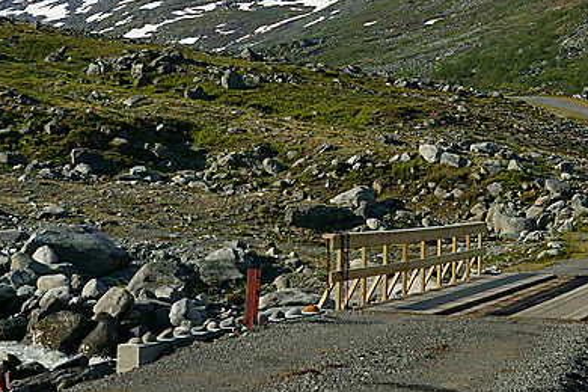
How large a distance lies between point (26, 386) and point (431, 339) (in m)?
7.44

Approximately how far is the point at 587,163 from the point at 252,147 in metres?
19.3

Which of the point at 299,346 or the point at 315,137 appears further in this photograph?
the point at 315,137

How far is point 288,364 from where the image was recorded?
52.5 feet

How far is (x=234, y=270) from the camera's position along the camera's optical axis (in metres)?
30.2

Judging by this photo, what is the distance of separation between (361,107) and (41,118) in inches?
885

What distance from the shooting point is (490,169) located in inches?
1798

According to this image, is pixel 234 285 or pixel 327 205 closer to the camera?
pixel 234 285

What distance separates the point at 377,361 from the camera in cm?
1601

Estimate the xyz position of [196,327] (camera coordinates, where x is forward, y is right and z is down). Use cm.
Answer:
(2150, -227, 306)

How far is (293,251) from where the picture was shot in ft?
118

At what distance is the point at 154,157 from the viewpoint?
52.1 metres

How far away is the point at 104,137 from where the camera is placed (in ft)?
174

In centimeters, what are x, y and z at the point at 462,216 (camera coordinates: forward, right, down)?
(4254, 792, 94)

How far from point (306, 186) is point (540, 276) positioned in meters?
22.0

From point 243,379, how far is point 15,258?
16.1 meters

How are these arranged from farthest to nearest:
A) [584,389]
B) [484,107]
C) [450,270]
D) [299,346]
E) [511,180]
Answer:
[484,107]
[511,180]
[450,270]
[299,346]
[584,389]

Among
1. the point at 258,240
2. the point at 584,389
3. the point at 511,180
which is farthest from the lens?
the point at 511,180

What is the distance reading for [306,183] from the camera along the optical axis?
47.6 metres

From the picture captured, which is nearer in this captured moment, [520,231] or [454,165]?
[520,231]

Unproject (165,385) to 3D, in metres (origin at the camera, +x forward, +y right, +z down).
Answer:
(15.21, -2.11, 3.09)

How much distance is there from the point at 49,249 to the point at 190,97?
128ft

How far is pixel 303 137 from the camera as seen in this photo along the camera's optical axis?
53.8m
